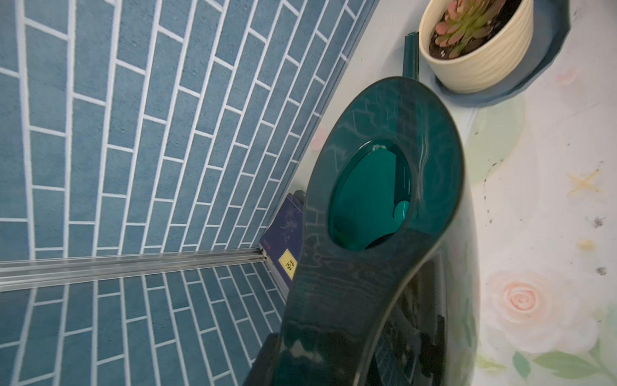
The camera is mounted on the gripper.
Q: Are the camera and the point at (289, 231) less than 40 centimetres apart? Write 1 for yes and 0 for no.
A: 0
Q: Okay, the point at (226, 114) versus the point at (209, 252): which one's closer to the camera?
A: point at (226, 114)
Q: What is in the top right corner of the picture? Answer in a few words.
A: A potted succulent
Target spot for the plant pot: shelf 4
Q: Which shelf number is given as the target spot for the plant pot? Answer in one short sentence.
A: The target spot is shelf 4.
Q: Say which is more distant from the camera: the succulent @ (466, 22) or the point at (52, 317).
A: point at (52, 317)
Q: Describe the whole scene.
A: A dark teal, glossy object with an oval opening fills the middle of the view, above a pale surface printed with flowers. Blue brick-patterned walls with light grout lines are on the left, and a small potted plant sits at the upper right. The picture appears tilted on its side.
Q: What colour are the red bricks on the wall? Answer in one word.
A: Blue
